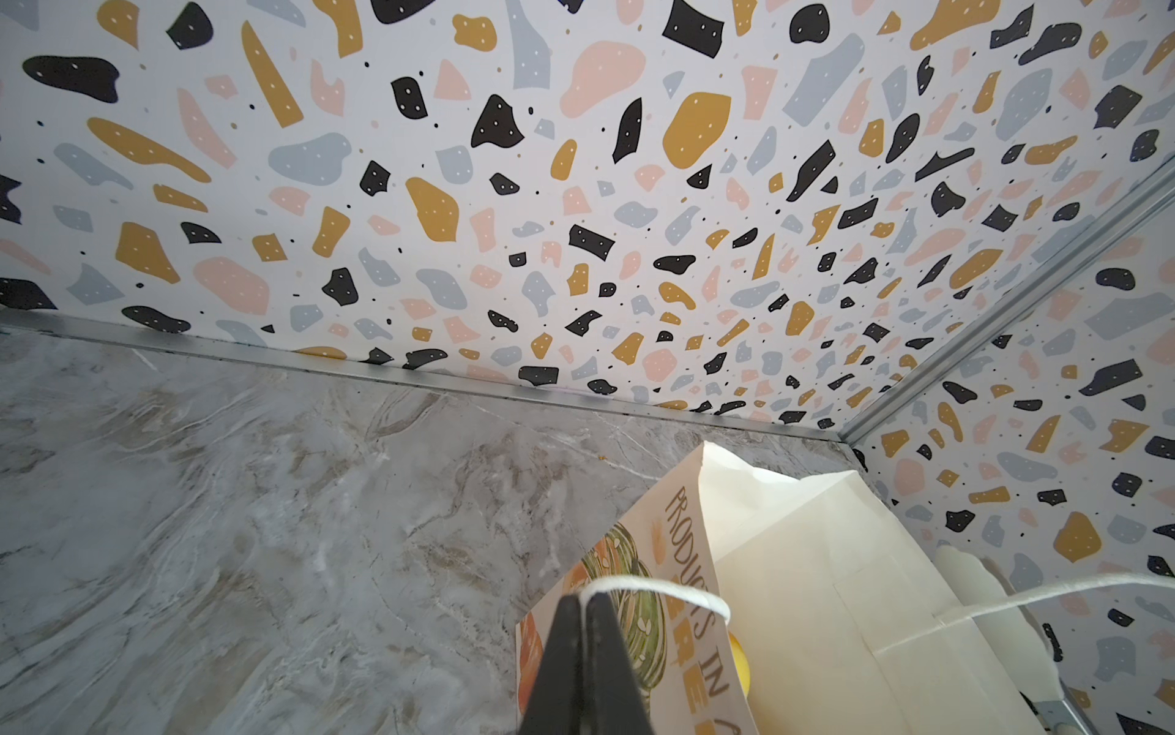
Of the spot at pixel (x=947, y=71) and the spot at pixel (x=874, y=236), the spot at pixel (x=947, y=71) is higher.
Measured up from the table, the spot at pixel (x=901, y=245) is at 315 mm.
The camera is 384 mm above the table.
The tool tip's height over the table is 289 mm.
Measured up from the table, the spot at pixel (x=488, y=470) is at 0 mm.
